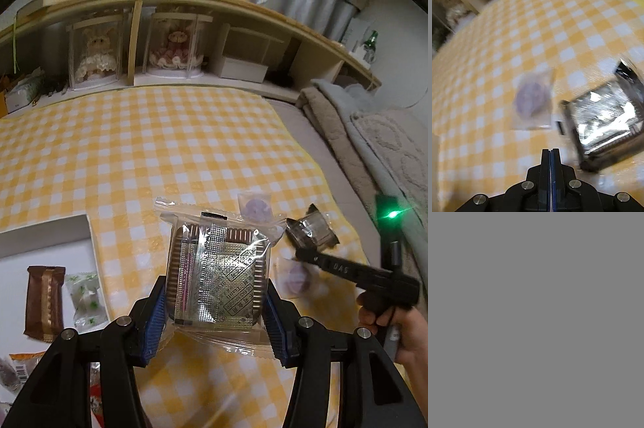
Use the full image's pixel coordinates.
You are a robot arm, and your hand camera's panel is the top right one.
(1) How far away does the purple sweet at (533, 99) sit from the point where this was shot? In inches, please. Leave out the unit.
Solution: 7.3
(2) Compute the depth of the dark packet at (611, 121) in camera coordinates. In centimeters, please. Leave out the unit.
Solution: 10.4
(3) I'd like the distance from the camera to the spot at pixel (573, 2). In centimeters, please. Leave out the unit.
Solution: 22.4
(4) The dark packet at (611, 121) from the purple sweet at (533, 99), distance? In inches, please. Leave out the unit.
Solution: 4.1
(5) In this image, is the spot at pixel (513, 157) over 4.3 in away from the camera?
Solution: yes
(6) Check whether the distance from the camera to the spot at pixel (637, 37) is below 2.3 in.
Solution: no
